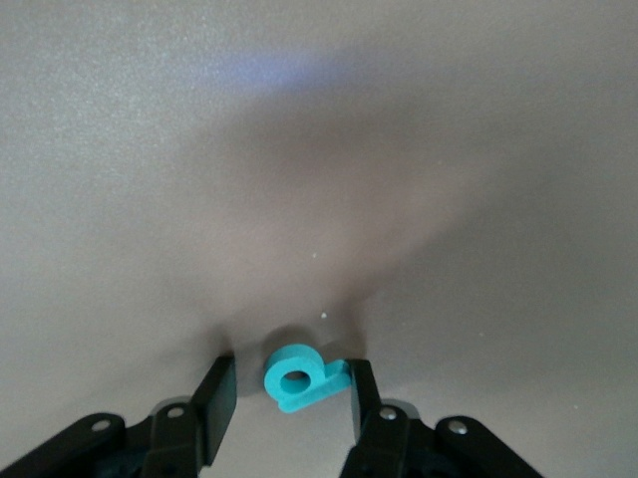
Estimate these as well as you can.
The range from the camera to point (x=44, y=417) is 15.9 cm.
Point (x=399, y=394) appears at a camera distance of 16.3 cm.
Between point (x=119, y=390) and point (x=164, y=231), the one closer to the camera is point (x=164, y=231).
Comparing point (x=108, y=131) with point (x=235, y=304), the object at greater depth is point (x=235, y=304).
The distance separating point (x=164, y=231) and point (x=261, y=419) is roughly 9.0 cm.
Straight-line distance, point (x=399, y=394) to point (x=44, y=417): 14.9 cm.
